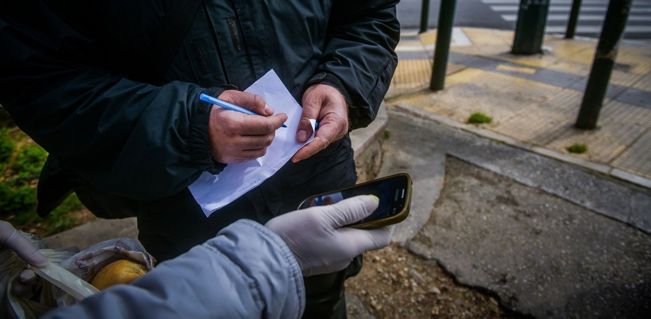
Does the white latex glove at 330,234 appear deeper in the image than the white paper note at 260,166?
no

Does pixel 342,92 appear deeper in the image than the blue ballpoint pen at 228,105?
yes

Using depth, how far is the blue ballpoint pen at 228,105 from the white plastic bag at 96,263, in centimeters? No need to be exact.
about 27 centimeters

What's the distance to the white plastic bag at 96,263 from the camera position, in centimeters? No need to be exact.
about 59 centimeters

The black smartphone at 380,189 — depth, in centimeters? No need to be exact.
about 65 centimeters

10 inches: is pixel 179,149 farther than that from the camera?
yes

